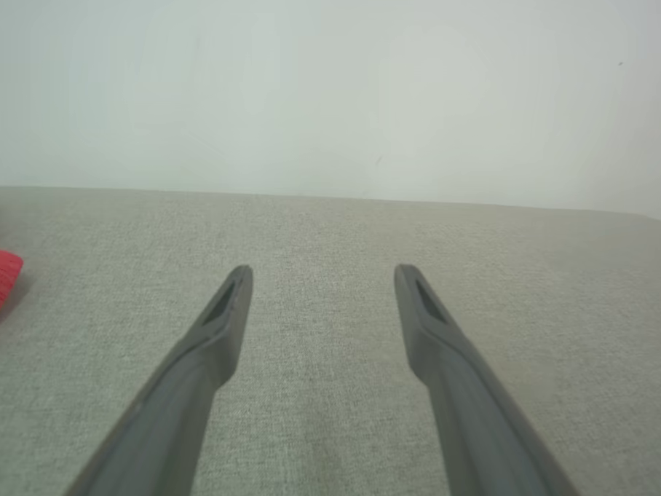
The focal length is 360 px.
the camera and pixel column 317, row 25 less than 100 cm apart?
yes
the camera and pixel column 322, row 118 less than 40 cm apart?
no
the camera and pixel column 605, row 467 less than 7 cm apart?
no
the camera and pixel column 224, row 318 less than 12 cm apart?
yes
